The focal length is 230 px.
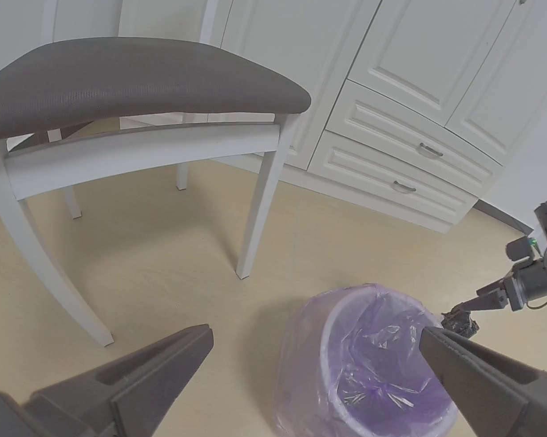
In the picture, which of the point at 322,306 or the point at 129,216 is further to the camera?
the point at 129,216

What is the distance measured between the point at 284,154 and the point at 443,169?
76.6 centimetres

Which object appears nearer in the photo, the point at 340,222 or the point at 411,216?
the point at 340,222

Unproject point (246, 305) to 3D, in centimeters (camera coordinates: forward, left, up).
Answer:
(51.2, 6.5, -19.8)

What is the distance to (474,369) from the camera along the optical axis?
0.138 ft

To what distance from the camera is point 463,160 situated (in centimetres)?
69.8

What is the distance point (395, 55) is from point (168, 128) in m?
0.697

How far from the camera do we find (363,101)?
64.9 centimetres

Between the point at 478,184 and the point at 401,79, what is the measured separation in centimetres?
60.1

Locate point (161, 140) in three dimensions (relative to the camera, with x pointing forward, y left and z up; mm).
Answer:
(215, 113, 76)

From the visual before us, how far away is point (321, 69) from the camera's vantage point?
614 millimetres

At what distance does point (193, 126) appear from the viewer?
0.755 feet

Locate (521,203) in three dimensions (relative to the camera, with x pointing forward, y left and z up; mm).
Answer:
(1287, -2127, 131)

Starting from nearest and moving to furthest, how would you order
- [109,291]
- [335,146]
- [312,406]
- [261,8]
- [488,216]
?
[312,406], [109,291], [261,8], [335,146], [488,216]

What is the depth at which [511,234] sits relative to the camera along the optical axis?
1338 mm

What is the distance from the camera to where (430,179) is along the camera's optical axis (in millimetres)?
784

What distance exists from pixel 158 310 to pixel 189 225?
25.6 cm

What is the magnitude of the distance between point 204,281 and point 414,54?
0.873 meters

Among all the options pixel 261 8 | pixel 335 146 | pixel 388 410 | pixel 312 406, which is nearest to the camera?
pixel 312 406

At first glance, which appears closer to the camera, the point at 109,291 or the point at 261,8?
the point at 109,291

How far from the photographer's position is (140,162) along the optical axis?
0.214 meters

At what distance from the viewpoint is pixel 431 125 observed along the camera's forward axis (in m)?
0.648

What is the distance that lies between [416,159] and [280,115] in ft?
2.251
